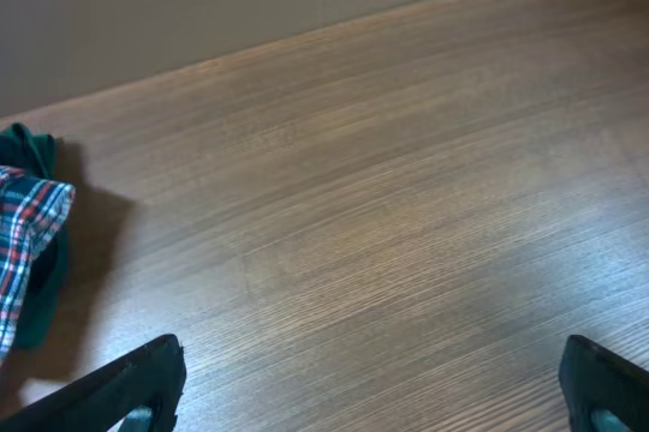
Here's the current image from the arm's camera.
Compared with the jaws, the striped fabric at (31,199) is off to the left.
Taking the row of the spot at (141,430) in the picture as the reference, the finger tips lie above it.
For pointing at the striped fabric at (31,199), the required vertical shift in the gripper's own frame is down.
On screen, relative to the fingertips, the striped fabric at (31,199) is higher.
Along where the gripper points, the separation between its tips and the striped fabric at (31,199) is 10.0 in.
